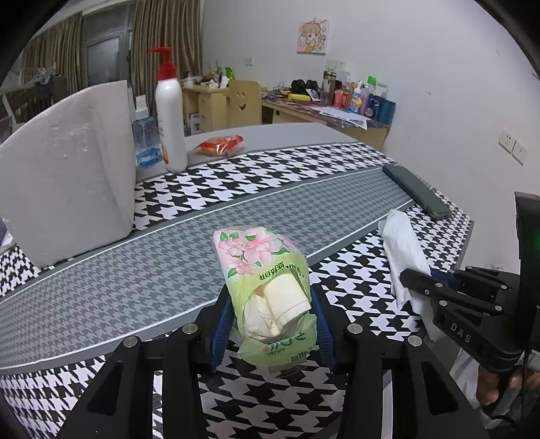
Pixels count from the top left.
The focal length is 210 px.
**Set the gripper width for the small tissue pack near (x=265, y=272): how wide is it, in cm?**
Around 4.3 cm.

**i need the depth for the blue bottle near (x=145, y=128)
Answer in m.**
Around 0.264 m.

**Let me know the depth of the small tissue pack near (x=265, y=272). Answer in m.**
Around 0.111 m.

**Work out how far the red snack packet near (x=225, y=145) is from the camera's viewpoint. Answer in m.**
Around 0.321 m.

